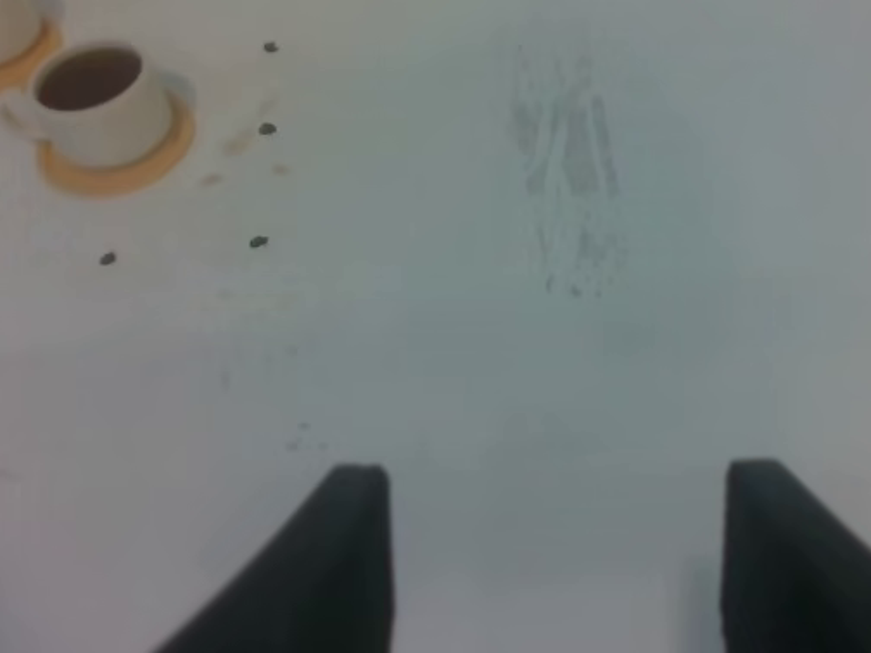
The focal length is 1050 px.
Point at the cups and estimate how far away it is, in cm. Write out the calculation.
Position in the image: (102, 101)
Opposite edges: (50, 57), (131, 161)
Size in the image = √((131 - 50)² + (161 - 57)²) = 132 px
True size ≈ 6.1 cm
Distance from the camera = focal length · true size / size in the image = 1050 · 6.1 / 132 = 48.5 cm
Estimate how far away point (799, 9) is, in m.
0.561
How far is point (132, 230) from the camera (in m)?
0.482
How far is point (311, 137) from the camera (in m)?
0.515
